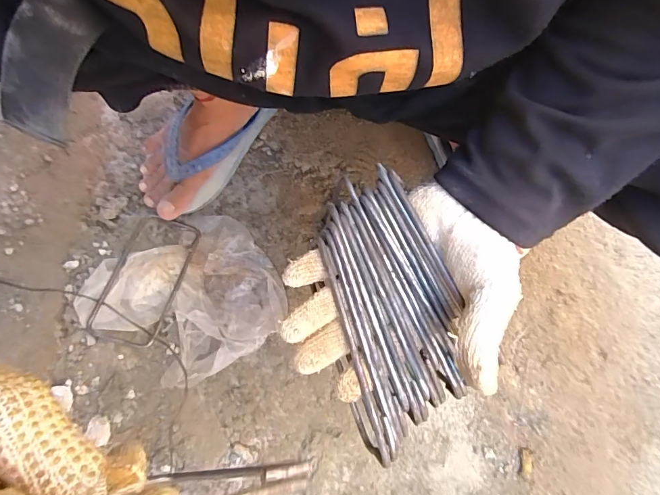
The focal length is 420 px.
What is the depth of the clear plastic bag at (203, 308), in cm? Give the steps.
Endpoints: (81, 325), (252, 235)
Physical size ≈ 22.1 cm
Size in pixels = √((252 - 81)² + (325 - 235)²) = 193 px
Depth = focal length × physical size / size in pixels = 420 × 22.1 / 193 = 48.1 cm
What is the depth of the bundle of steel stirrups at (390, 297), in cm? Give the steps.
Endpoints: (342, 184), (398, 452)
Physical size ≈ 18.1 cm
Size in pixels = √((398 - 342)² + (452 - 184)²) = 274 px
Depth = focal length × physical size / size in pixels = 420 × 18.1 / 274 = 27.7 cm
